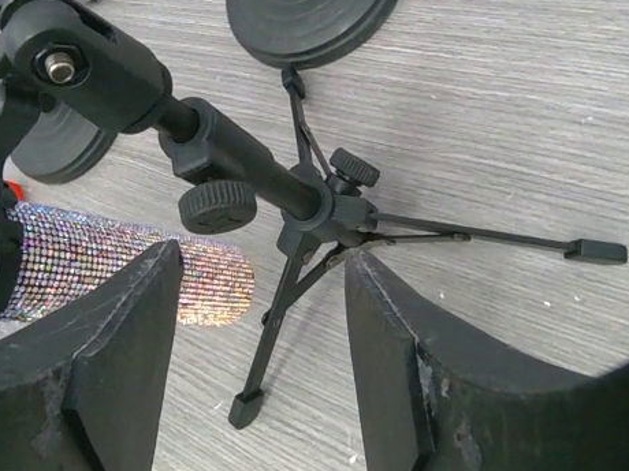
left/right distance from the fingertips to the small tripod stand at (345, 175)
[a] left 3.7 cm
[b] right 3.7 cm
b
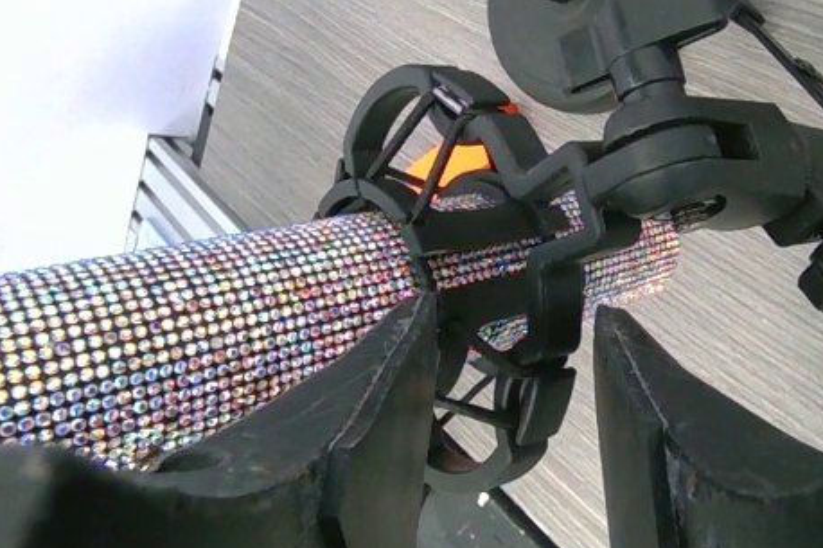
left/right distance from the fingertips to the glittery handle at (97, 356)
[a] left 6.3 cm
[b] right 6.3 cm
a
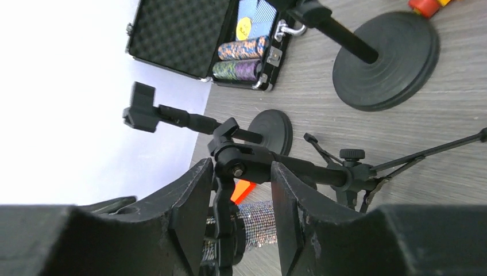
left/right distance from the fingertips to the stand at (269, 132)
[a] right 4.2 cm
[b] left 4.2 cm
a
